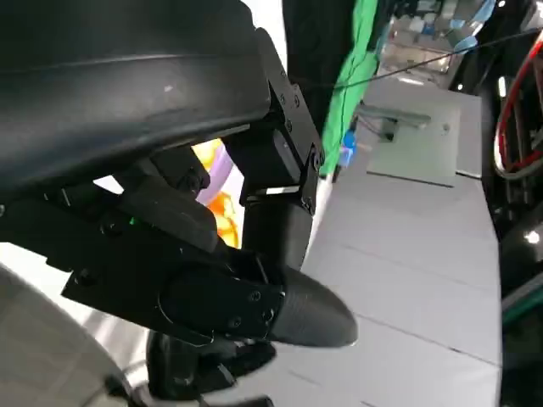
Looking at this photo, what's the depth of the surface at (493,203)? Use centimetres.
495.9 cm
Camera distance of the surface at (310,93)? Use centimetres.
91.5 cm
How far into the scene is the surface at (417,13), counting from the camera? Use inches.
43.8 in
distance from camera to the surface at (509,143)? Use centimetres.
533.2 cm
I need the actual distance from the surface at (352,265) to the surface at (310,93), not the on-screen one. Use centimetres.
129.0 cm
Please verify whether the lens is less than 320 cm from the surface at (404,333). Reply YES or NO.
YES
